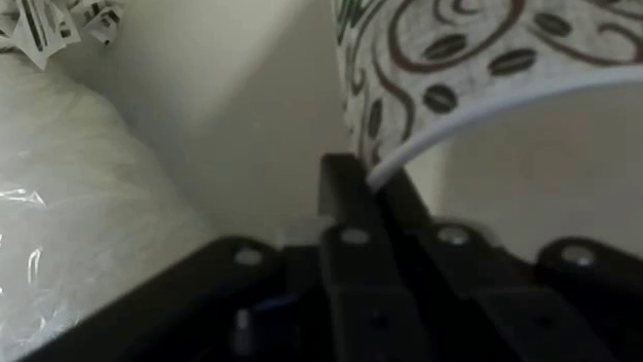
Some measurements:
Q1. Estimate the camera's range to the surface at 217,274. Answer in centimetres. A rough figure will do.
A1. 11 centimetres

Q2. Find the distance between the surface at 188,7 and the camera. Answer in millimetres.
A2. 445 millimetres

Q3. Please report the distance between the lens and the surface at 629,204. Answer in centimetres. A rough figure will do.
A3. 20 centimetres

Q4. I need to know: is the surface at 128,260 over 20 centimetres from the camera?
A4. yes

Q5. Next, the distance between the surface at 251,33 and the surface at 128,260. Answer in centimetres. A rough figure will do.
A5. 17 centimetres

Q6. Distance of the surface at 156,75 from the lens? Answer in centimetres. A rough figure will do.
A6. 47 centimetres

